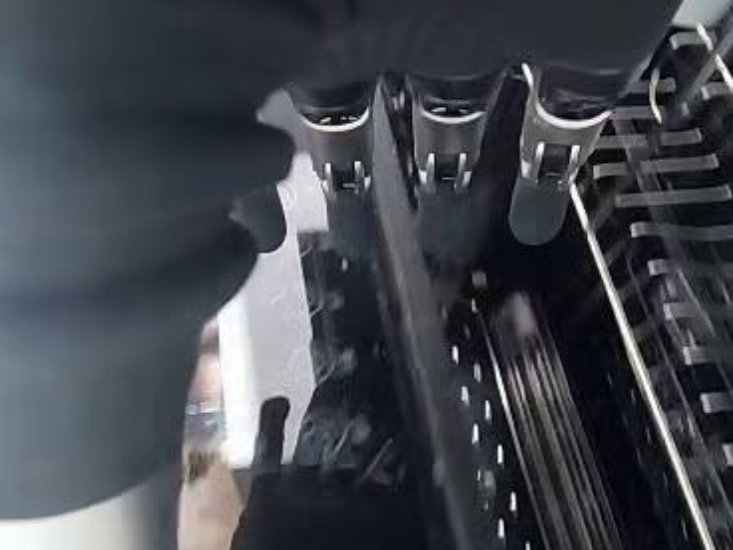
camera range to point column 540, row 38: 3.2 inches
camera-to-point column 457, row 44 distance: 3.2 inches
point column 78, row 94 or point column 190, row 375 in front: point column 78, row 94
point column 399, row 0 z distance from camera: 2.8 inches
